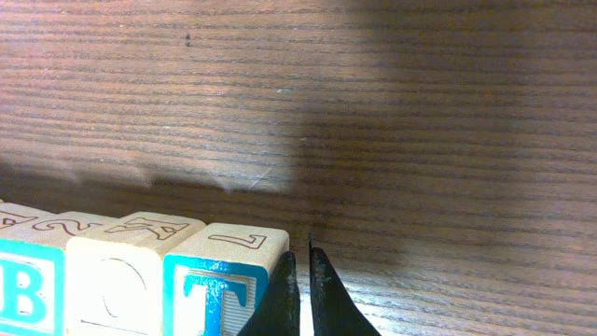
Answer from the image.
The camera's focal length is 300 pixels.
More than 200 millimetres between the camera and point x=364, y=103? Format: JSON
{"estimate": false}

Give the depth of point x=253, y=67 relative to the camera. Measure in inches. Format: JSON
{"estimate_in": 4}

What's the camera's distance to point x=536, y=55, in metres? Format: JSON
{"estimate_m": 0.09}

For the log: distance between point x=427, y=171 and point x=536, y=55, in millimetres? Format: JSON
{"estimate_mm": 46}

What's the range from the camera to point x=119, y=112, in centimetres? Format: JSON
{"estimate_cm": 11}

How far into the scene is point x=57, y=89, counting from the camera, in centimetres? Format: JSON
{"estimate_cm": 12}

